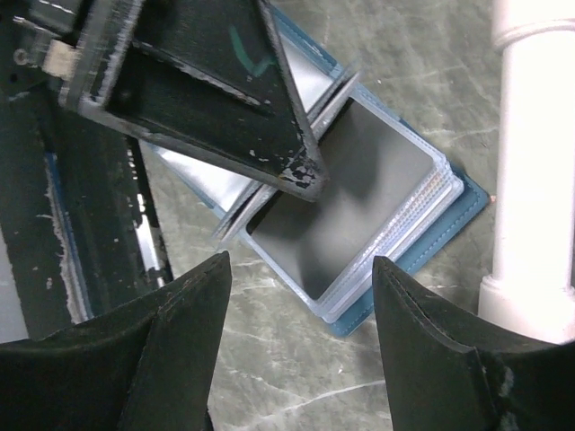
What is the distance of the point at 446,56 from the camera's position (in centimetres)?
18.2

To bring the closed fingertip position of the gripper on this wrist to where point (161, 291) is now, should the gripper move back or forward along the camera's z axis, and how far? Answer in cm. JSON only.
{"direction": "back", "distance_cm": 4.3}

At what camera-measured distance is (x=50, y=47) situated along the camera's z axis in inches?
4.28

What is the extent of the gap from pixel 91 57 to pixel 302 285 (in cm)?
12.9

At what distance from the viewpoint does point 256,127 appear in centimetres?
13.3

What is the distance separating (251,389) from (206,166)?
13.2 cm

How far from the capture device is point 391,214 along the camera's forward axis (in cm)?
17.4

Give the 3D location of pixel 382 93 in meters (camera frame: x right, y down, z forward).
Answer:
(0.048, -0.062, 0.194)

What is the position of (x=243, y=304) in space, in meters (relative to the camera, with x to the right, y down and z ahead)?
(-0.026, 0.052, 0.230)

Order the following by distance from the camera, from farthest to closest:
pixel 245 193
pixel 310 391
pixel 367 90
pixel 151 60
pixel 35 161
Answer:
pixel 35 161 → pixel 310 391 → pixel 367 90 → pixel 245 193 → pixel 151 60

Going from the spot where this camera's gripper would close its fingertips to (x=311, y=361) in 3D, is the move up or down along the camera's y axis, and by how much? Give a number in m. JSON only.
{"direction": "down", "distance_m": 0.064}

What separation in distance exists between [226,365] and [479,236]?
16.1 centimetres

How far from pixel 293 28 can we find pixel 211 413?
0.753 feet

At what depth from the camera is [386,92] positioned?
19.3 cm

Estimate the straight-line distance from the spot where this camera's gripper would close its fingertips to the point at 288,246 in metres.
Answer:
0.047

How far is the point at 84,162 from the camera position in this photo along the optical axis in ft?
0.855

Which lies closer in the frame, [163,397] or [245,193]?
[163,397]

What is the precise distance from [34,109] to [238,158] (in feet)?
0.689

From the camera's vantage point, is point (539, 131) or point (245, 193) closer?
point (539, 131)

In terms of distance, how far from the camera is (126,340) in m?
0.071

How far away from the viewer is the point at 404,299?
9.4 centimetres

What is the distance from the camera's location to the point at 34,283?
27.8 centimetres

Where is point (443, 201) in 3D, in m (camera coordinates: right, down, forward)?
(0.071, -0.006, 0.173)

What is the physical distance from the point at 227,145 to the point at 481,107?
0.411ft

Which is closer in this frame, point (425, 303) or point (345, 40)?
point (425, 303)

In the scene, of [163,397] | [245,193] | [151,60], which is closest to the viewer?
[163,397]

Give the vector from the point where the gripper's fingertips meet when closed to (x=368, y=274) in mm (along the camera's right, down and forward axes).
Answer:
(33, 9, 29)
